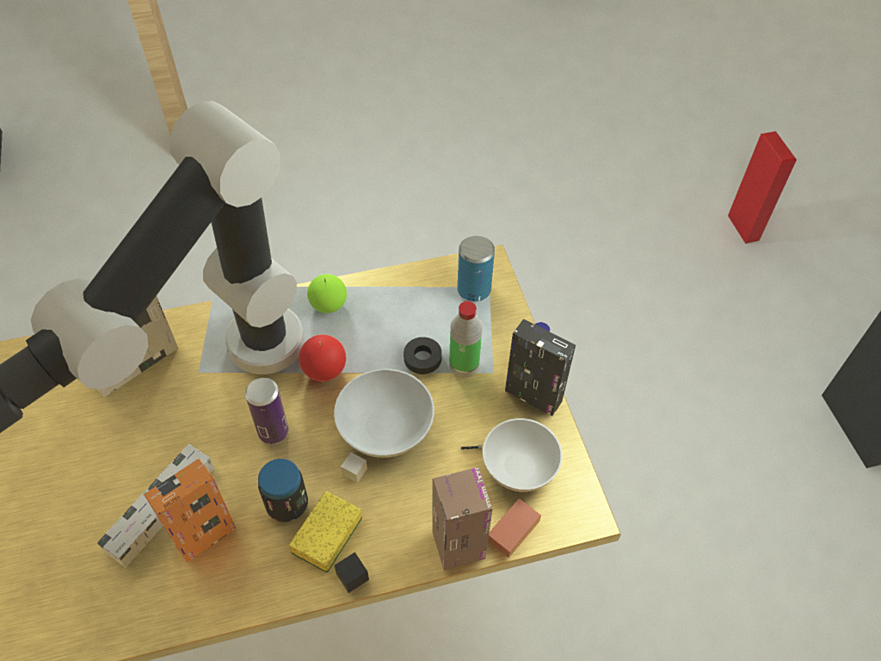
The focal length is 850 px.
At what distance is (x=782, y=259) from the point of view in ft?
8.28

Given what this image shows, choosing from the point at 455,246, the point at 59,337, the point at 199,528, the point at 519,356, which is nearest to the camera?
the point at 59,337

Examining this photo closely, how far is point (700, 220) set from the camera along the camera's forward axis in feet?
8.57

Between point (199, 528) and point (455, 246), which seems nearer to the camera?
point (199, 528)

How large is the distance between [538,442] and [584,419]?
0.78 meters

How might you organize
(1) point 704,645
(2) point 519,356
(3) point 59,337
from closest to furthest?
1. (3) point 59,337
2. (2) point 519,356
3. (1) point 704,645

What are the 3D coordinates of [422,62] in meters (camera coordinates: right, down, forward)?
(-0.063, -0.958, 3.055)

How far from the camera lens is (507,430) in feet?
4.74

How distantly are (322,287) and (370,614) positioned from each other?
0.78 meters

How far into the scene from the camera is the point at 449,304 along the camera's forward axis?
1639 millimetres

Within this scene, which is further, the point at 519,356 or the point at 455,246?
the point at 455,246

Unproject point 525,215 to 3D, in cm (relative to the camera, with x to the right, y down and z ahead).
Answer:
(25.9, -35.2, 261.7)

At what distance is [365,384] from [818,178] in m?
1.91

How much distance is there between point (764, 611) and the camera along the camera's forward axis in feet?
6.26

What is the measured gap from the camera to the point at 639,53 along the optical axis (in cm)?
309.8

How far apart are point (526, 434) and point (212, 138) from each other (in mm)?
692

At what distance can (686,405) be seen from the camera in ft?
7.29

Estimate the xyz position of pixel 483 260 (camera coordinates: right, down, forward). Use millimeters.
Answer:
(79, -127, 1547)

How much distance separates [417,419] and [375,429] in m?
0.07

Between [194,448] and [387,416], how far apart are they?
32.7 cm

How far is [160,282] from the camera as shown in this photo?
118.4 centimetres

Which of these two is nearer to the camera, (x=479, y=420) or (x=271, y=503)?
(x=271, y=503)

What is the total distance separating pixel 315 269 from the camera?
8.139ft
